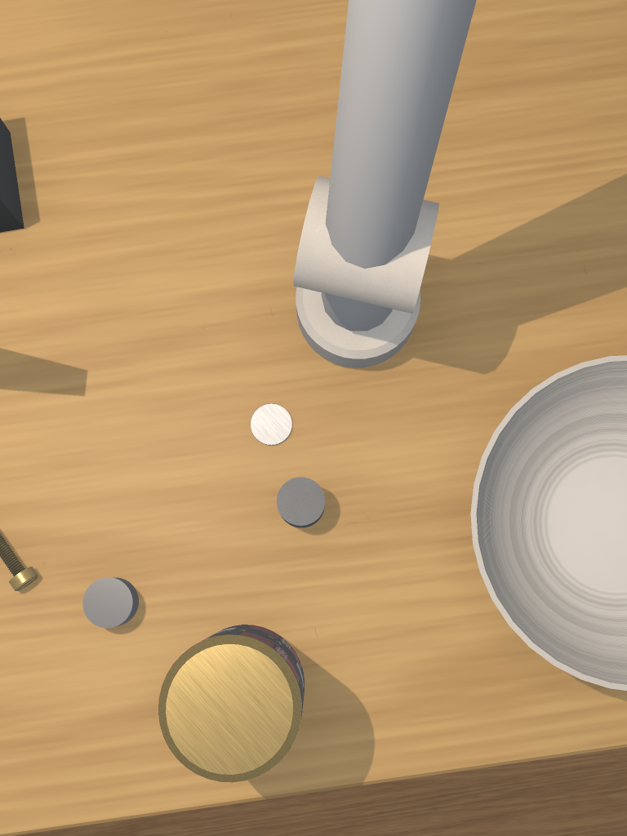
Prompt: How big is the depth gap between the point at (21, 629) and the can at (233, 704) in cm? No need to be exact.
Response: 13 cm farther.

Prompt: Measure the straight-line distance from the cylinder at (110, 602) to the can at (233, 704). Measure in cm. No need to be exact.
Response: About 13 cm.

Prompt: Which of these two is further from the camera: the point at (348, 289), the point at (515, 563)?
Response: the point at (515, 563)

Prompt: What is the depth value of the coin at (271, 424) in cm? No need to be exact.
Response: Depth: 65 cm.

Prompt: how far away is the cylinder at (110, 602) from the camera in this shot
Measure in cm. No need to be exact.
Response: Roughly 62 cm.

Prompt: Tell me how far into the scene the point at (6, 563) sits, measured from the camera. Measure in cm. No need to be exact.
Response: 63 cm or so.

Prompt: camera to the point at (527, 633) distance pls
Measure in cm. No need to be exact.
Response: Its depth is about 59 cm.

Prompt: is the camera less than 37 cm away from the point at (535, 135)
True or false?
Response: False.

